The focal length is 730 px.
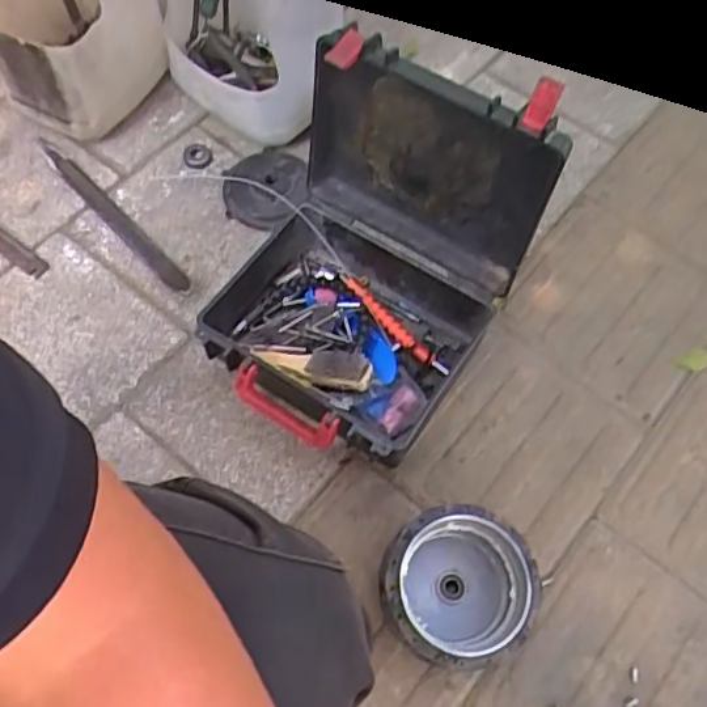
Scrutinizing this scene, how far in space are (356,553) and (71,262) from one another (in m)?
0.522

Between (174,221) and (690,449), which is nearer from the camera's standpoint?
(690,449)

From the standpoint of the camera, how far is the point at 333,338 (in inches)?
33.73

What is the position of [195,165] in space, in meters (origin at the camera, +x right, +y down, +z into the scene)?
(-0.225, -0.268, 1.040)

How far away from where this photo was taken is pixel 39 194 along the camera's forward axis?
1.003 m

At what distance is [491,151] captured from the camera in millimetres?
711

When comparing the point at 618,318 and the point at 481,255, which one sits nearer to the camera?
the point at 481,255

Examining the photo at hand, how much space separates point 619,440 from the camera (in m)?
0.848

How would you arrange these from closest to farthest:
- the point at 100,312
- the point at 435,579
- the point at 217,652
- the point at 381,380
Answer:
1. the point at 217,652
2. the point at 435,579
3. the point at 381,380
4. the point at 100,312

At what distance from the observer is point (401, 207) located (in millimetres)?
846

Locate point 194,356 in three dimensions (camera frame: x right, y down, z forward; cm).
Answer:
(-19.7, 0.4, 90.2)

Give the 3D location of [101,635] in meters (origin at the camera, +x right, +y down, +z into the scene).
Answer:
(-0.073, 0.082, 0.212)

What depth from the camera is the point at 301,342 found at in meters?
0.859

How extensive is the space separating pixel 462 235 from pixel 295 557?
1.837 feet

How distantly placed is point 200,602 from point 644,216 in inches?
35.43

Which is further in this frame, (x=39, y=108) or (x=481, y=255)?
(x=39, y=108)

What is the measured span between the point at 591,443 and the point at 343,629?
58.5cm

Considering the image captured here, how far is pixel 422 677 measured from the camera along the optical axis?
73.6cm

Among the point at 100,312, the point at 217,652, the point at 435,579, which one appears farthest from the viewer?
the point at 100,312

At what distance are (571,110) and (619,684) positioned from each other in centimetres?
73.5

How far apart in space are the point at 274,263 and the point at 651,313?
0.477 meters

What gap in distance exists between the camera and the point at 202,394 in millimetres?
879

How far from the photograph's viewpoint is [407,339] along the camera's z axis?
2.894ft
